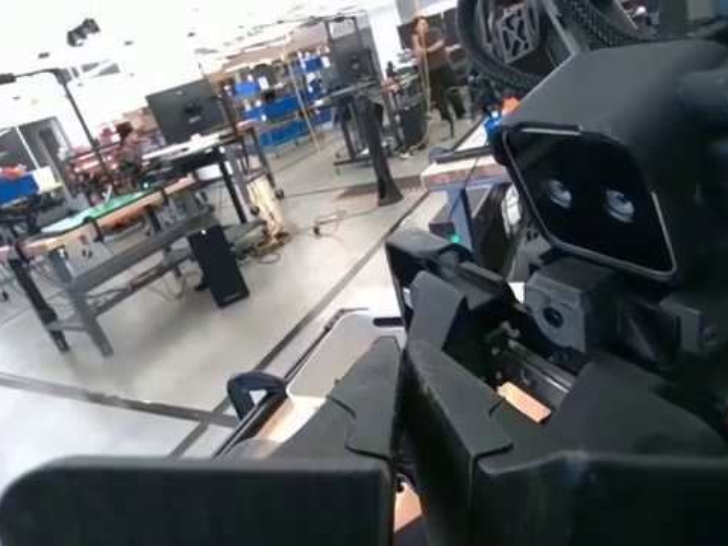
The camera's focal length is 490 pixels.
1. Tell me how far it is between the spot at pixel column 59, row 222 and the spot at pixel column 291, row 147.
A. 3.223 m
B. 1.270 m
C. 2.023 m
A
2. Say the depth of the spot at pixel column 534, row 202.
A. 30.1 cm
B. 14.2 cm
B
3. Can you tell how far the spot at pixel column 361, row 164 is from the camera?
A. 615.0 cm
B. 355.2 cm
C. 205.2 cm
A
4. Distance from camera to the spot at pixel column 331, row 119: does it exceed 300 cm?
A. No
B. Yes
B
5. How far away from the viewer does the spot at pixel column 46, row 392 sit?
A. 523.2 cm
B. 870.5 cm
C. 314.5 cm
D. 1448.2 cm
C
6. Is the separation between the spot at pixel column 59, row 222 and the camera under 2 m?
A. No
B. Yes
A
